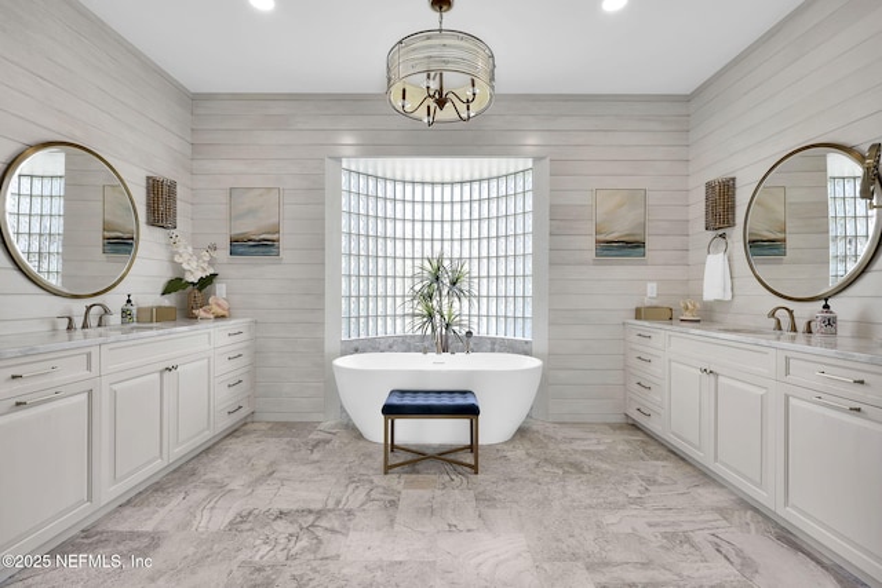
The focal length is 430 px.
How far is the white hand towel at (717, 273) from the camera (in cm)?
327.5
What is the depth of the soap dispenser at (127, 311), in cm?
292.6
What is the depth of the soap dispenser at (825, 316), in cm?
234.8
